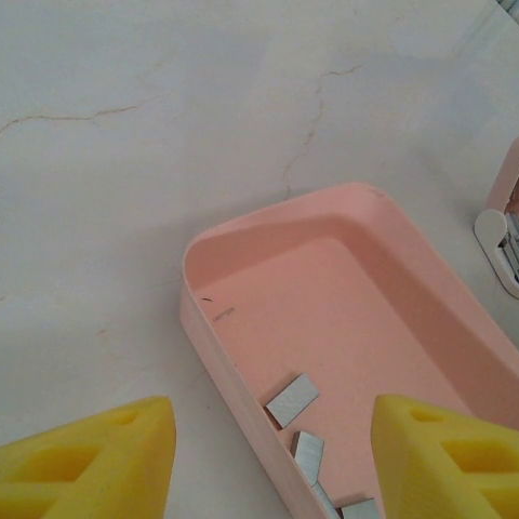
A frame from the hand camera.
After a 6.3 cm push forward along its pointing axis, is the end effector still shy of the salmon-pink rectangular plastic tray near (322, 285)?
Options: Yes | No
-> Yes
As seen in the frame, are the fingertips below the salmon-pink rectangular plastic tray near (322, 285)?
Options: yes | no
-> yes
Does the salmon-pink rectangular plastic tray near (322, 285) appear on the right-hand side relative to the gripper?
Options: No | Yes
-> Yes
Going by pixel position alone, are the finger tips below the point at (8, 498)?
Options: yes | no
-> no
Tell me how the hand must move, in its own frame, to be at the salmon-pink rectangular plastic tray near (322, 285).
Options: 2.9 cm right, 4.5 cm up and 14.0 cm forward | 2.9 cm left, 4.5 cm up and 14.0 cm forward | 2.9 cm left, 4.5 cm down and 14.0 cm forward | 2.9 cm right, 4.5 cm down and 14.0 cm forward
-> 2.9 cm right, 4.5 cm down and 14.0 cm forward
